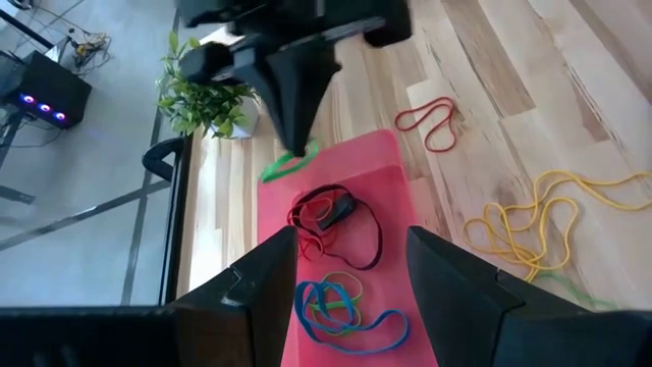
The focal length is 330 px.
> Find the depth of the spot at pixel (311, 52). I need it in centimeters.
In this image, the depth of the spot at pixel (311, 52) is roughly 23.3 centimeters.
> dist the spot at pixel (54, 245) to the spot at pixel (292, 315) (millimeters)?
Going straight from the spot at pixel (54, 245) to the spot at pixel (292, 315) covers 2942 millimeters.
